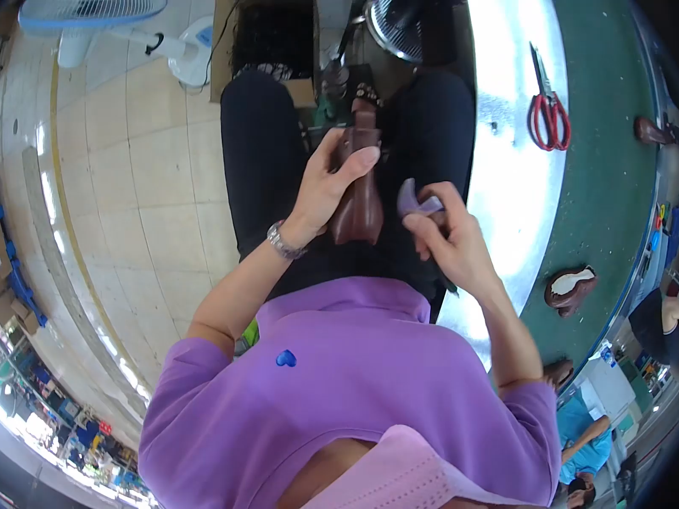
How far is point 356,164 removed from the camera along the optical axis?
24.2 cm

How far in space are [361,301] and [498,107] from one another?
37.2 cm

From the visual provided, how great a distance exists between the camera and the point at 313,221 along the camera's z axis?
11.11 inches

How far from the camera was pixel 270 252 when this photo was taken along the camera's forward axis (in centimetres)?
31.7

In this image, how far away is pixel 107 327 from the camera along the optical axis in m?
1.525

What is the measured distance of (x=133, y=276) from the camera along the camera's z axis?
1307mm

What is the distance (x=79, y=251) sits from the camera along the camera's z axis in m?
1.180

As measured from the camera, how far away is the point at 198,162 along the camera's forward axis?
40.10 inches

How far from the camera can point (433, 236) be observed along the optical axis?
0.864ft

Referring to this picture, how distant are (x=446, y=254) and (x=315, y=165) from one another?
172 millimetres

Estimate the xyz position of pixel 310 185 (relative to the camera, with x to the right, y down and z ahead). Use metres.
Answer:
(-0.032, -0.076, 0.281)

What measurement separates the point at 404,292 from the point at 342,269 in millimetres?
117

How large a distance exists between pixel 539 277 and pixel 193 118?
1361 mm

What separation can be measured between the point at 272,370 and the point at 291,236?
5.97 inches

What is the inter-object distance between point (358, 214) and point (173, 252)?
136.6cm

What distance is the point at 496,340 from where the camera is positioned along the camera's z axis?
0.280 m

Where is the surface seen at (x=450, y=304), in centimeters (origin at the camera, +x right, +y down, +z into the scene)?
(22.0, 9.6, 47.5)

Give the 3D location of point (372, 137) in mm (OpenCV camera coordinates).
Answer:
(36, -121, 249)
